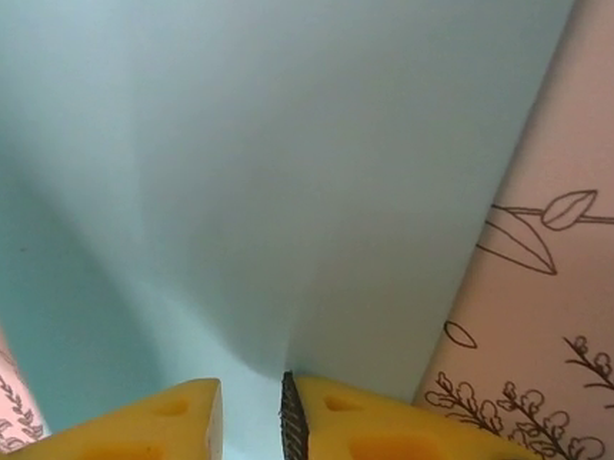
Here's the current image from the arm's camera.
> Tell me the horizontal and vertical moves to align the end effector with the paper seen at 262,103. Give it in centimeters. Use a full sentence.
In the wrist camera view, aligning the jaws with the paper seen at 262,103 takes a move of 0.1 centimeters right and 4.9 centimeters up.
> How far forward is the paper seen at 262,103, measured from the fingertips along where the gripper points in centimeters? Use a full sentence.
Ignoring sideways offset, the paper seen at 262,103 is ahead of the fingertips along the gripper's axis by 0.7 centimeters.
